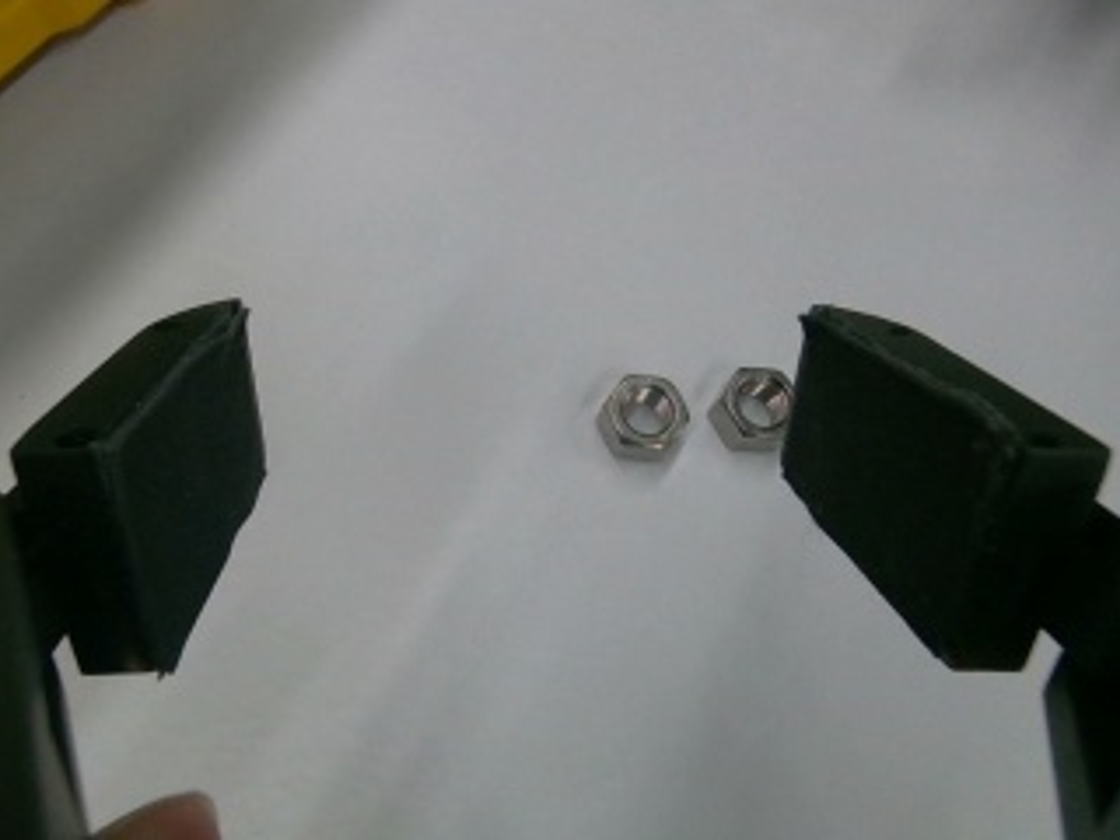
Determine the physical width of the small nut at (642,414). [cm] Something like 2.4 centimetres.
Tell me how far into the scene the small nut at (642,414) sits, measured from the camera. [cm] 21.1 centimetres.
